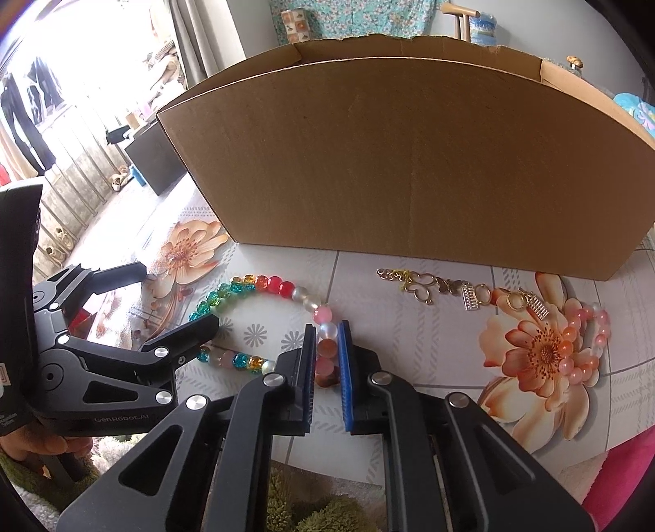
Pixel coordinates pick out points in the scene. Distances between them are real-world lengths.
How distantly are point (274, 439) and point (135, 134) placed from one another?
1.598m

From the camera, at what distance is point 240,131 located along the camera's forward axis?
9.4cm

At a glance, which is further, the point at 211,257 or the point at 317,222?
the point at 211,257

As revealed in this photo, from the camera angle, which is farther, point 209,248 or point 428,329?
point 209,248

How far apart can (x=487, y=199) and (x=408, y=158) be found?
0.043m

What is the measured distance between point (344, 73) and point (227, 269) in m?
0.148

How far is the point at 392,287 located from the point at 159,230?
23.0 cm

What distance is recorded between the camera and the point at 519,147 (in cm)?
6.6

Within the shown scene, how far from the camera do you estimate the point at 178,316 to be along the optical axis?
15.6 centimetres

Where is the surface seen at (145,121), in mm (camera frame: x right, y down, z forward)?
(-1067, -892, 1014)

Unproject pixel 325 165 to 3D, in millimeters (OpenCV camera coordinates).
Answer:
(0, -45, 102)

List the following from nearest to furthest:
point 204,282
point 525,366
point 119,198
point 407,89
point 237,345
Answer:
point 407,89 < point 525,366 < point 237,345 < point 204,282 < point 119,198

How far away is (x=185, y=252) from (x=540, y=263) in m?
0.264

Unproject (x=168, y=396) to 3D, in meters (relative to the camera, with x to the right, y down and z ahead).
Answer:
(-0.062, 0.050, 0.076)

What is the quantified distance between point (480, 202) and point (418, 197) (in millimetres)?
30

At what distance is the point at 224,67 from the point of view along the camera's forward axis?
122.6 centimetres

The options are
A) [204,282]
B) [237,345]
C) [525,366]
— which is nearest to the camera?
[525,366]

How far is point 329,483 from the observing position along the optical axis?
0.088m

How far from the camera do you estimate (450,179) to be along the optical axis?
91 mm

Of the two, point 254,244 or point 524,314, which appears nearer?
point 524,314

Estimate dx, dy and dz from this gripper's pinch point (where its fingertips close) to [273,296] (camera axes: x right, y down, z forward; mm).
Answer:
(-33, -21, 23)

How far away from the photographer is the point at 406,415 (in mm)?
61

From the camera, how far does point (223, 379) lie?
0.418 ft

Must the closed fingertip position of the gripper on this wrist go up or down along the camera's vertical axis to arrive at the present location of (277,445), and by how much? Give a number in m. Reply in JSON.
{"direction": "down", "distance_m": 0.052}

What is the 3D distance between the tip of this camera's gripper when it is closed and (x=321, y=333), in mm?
4

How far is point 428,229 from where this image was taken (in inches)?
4.75

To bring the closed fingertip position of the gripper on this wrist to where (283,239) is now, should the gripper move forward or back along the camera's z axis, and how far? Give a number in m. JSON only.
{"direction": "forward", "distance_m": 0.032}
